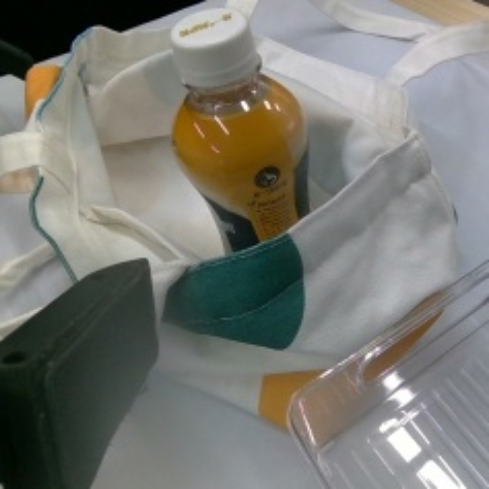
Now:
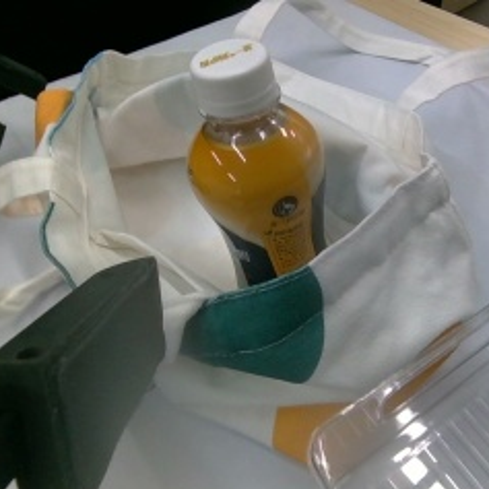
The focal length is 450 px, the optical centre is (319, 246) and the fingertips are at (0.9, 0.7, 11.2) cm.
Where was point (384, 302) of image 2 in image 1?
[364, 271]
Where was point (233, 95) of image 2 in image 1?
[212, 64]
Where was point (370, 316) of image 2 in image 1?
[350, 285]
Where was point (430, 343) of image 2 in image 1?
[410, 311]
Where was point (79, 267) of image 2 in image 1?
[69, 240]
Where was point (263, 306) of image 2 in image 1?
[243, 273]
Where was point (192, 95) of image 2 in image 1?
[177, 68]
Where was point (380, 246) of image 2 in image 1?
[360, 216]
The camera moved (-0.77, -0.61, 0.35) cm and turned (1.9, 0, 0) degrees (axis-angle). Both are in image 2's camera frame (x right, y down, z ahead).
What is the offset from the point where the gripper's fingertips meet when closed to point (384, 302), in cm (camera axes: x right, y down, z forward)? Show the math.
In image 1: (364, 271)
Lens distortion: small
Corrected for the turn = (364, 271) rotated by (-1.9, 0, 0) degrees = (364, 286)
Shift in x = 364 - 384 = -20 px
Pixels from centre = 364 - 319 = 45 px
Depth = (focal length × move right - pixels from centre × move ahead) / shift = (450 × (-0.77) - 45 × 0.35) / (-20) = (-346.5 - 15.75) / (-20) = -362.25 / (-20) = 18.1 cm
Right of the camera = (x - centre x) × depth / focal length = (384 - 319) × 18.1 / 450 = 2.6 cm
Down from the camera = (y - centre y) × depth / focal length = (302 - 246) × 18.1 / 450 = 2.3 cm
From the fingertips = (right, down, depth) - fingertips = (2.6, 2.3, 18.1) - (0.9, 0.7, 11.2) = (1.7, 1.6, 6.9) cm
Would closing now pinch that exact spot? no
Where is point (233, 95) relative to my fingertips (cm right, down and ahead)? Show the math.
In image 1: (212, 64)
Lens distortion: small
Corrected for the turn = (212, 64) rotated by (-1.9, 0, 0) degrees = (213, 81)
Shift in x = 213 - 233 = -20 px
Pixels from centre = 213 - 319 = -106 px
Depth = (focal length × move right - pixels from centre × move ahead) / shift = (450 × (-0.77) - (-106) × 0.35) / (-20) = (-346.5 - (-37.1)) / (-20) = -309.4 / (-20) = 15.5 cm
Right of the camera = (x - centre x) × depth / focal length = (233 - 319) × 15.5 / 450 = -3.0 cm
Down from the camera = (y - centre y) × depth / focal length = (95 - 246) × 15.5 / 450 = -5.2 cm
From the fingertips = (right, down, depth) - fingertips = (-3.0, -5.2, 15.5) - (0.9, 0.7, 11.2) = (-3.9, -5.9, 4.3) cm
Would closing now pinch that exact spot? no
